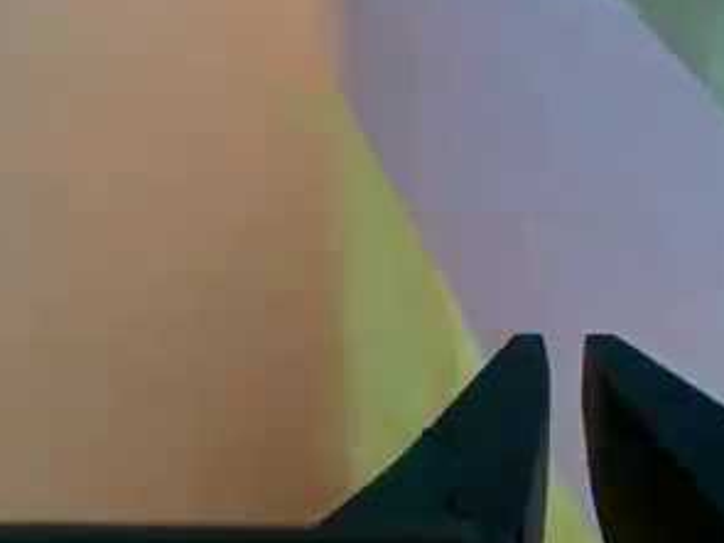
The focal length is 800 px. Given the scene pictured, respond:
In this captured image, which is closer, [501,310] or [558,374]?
[558,374]

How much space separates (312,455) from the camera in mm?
163

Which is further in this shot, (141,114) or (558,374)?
(141,114)

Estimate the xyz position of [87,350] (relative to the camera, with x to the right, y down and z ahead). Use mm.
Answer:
(-53, 15, 166)

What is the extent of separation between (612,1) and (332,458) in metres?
0.137

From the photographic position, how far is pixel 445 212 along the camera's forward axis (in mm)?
181

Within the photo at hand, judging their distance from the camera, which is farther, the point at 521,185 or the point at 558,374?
the point at 521,185

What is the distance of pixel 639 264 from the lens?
182mm

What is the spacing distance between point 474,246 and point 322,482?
6.0cm

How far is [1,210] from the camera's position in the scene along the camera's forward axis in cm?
17.4

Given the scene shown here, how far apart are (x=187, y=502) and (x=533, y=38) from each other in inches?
5.25

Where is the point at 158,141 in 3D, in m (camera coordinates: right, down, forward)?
(-0.044, -0.029, 0.181)

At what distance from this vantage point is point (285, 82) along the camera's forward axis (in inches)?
7.38

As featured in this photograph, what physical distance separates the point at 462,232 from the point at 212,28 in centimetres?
7.6

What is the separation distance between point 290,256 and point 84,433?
5.2 cm

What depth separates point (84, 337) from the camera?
167 mm

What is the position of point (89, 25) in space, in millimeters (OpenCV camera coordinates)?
(-61, -56, 186)

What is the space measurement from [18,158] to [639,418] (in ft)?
0.483

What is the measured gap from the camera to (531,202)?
0.184 metres

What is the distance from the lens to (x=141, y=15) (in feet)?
0.619

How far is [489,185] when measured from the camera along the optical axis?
0.603 feet
